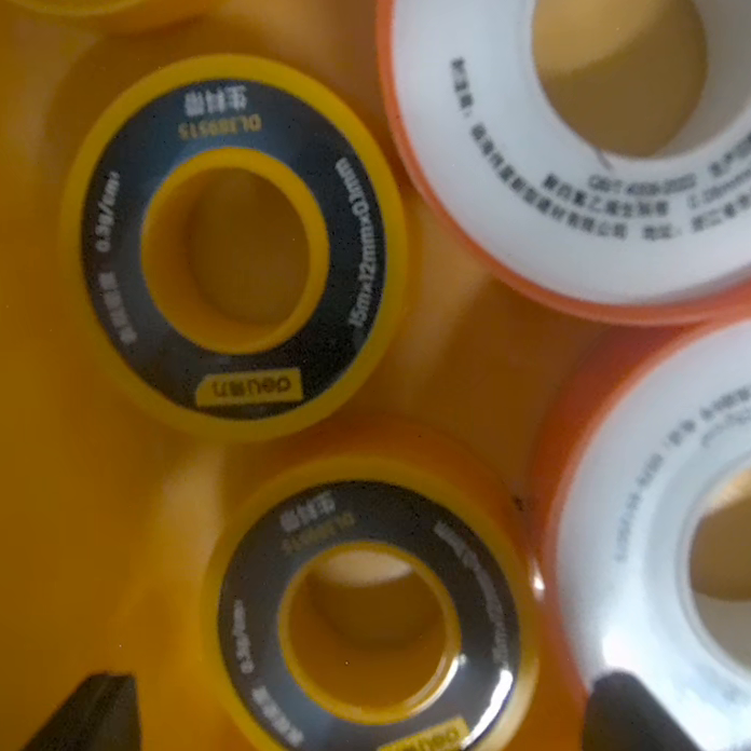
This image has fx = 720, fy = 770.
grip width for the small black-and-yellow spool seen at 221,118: 51 millimetres
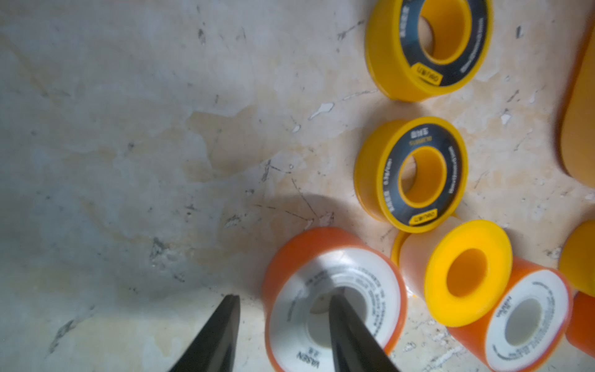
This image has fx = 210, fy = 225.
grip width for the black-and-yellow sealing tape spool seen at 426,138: 60 millimetres
